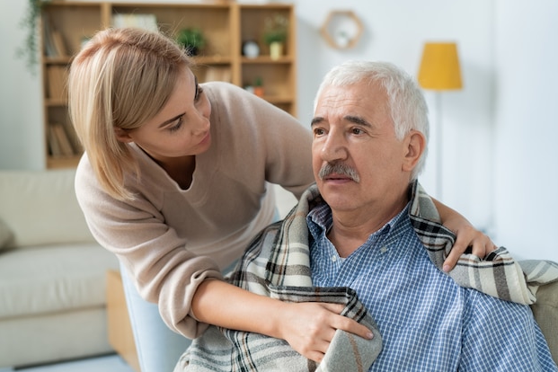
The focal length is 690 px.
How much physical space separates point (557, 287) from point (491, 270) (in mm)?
174

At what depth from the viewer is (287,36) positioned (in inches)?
212

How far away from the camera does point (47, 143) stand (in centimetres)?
492

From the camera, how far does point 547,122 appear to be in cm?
475

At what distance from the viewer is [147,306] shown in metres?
2.01

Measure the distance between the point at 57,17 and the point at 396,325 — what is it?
4.30 meters

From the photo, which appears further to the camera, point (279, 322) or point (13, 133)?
point (13, 133)

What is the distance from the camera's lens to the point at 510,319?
134 centimetres

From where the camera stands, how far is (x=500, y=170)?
557cm

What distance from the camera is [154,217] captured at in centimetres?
178

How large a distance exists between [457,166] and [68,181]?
319cm

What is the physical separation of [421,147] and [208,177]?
22.7 inches

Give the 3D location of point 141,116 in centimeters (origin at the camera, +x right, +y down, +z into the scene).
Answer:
(-30, -15, 152)

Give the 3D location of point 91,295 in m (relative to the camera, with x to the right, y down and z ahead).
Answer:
(-0.94, 0.55, 3.47)

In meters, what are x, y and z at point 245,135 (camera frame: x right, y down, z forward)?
(-0.09, -0.13, 1.83)

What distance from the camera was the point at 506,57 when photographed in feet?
17.8

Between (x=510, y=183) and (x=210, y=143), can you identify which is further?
(x=510, y=183)

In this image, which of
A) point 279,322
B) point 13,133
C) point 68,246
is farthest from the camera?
point 13,133

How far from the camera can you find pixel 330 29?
556 cm

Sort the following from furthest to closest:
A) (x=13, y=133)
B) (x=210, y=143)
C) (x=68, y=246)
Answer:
(x=13, y=133) → (x=68, y=246) → (x=210, y=143)

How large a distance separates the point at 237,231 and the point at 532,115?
3.54 m

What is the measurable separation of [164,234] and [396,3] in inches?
172

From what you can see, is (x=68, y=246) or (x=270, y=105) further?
(x=68, y=246)
